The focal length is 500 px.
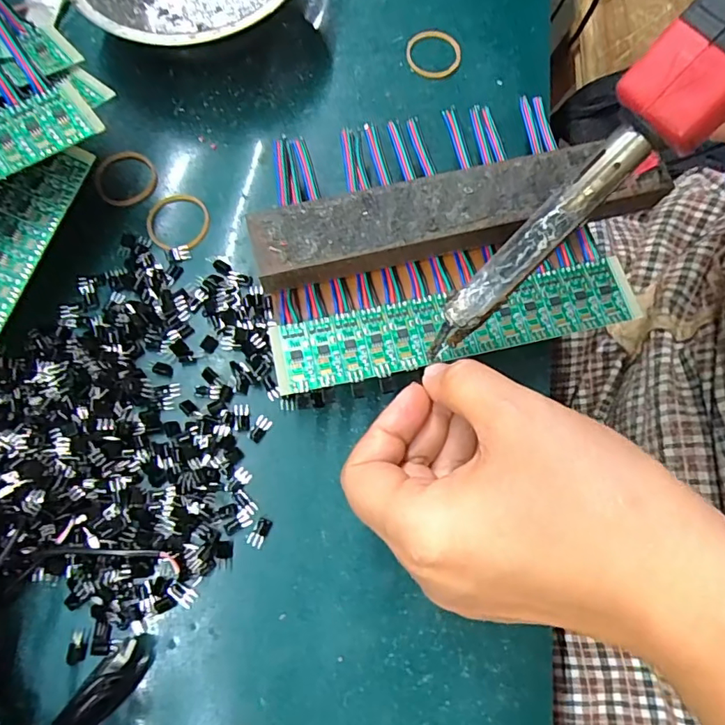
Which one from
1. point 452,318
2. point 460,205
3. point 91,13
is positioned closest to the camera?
point 452,318

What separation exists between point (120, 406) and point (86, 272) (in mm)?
77

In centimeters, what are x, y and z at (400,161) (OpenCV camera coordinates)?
(2.0, -10.6, 26.7)

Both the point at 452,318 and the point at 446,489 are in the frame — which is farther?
the point at 452,318

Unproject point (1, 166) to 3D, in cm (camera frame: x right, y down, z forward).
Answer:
(-14.6, -8.0, 20.5)

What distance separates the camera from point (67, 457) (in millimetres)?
216

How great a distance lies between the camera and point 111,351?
9.16 inches

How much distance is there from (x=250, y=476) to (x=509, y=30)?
29.0cm

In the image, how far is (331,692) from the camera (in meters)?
0.20

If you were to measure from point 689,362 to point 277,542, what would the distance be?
9.22 inches

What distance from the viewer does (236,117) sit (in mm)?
281

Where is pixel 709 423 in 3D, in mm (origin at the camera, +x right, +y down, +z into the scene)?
(171, 30, 249)

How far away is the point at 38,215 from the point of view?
0.23 meters

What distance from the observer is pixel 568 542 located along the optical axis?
0.463 ft

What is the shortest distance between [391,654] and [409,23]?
334mm

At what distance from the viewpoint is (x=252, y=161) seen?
272 mm

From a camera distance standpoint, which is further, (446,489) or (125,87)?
(125,87)

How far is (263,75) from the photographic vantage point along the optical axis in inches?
11.39

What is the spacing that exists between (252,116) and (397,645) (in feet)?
0.90

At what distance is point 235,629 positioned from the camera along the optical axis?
0.678ft

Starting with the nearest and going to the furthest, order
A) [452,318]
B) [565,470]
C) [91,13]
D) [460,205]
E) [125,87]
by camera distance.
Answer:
1. [565,470]
2. [452,318]
3. [460,205]
4. [91,13]
5. [125,87]

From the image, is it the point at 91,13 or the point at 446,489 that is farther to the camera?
the point at 91,13
